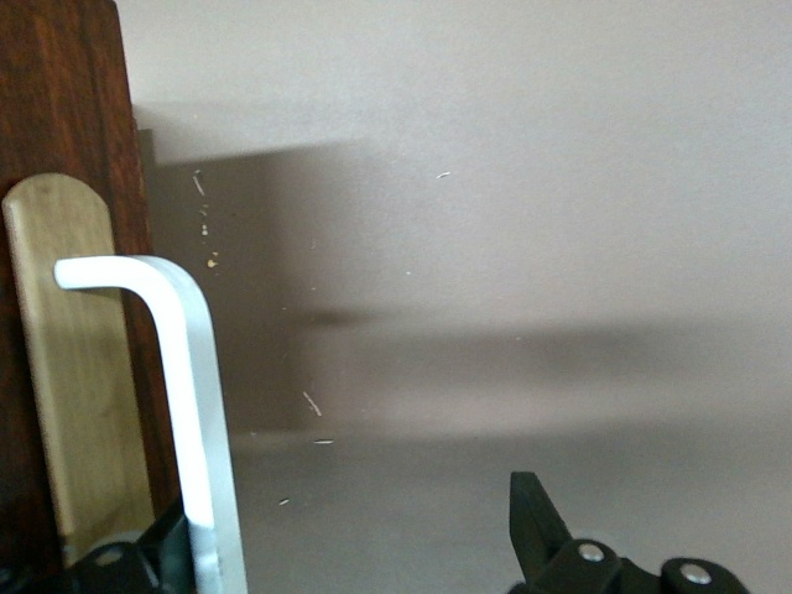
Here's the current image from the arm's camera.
Question: The white handle is on the left or the right of the end effector? Format: JSON
Answer: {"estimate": "left"}

Question: Work out whether, in its camera frame, the gripper shifts up or down to point straight at the white handle. Format: JSON
Answer: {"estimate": "up"}

